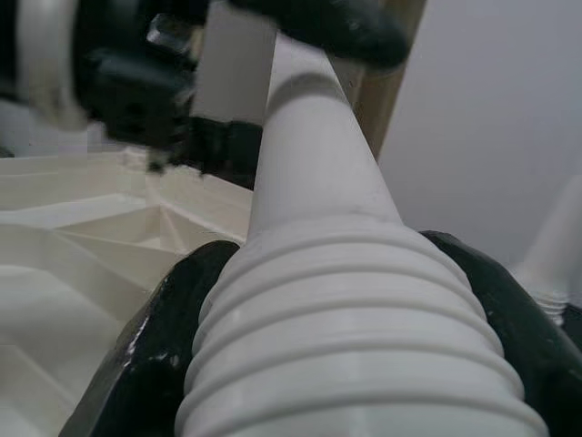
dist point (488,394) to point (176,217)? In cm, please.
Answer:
34.4 centimetres
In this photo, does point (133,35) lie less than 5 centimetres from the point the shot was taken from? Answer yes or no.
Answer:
no
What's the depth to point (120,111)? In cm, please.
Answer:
10.2 centimetres
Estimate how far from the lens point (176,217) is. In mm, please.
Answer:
364 millimetres
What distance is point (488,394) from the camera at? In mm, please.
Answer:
52 millimetres
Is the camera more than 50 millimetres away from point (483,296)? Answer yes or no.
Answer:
yes
